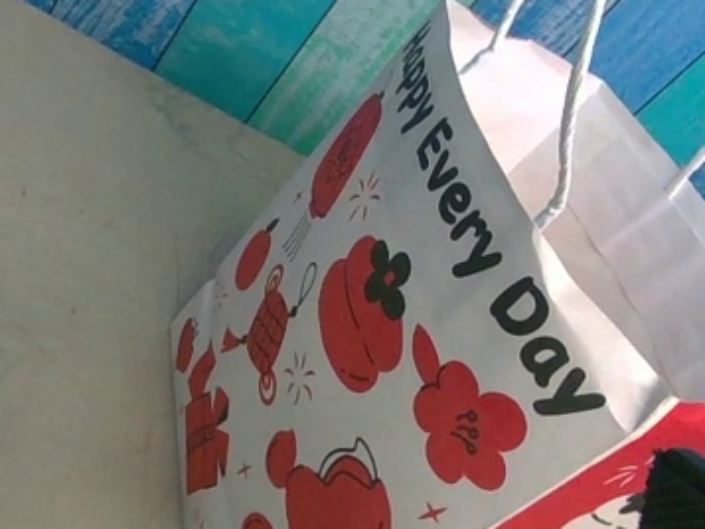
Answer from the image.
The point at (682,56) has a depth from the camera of 67.0 cm.
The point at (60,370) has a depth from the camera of 40.7 cm.
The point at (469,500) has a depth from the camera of 25.1 cm.
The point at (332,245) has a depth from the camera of 32.3 cm.
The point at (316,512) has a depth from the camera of 30.6 cm.
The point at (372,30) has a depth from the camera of 64.0 cm.
